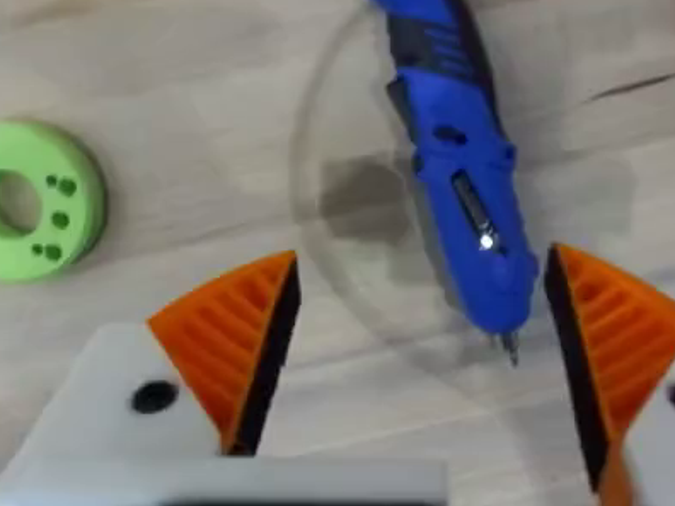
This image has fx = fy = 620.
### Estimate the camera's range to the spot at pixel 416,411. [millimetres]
Roughly 394 millimetres from the viewpoint.

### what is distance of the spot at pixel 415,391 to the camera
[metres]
Close to 0.391 metres.

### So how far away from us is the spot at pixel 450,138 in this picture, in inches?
It's about 12.4 inches away.

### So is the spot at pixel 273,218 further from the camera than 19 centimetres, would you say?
yes

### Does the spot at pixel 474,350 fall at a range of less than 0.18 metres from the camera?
no

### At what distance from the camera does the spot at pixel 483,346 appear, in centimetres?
Roughly 38.0 centimetres.

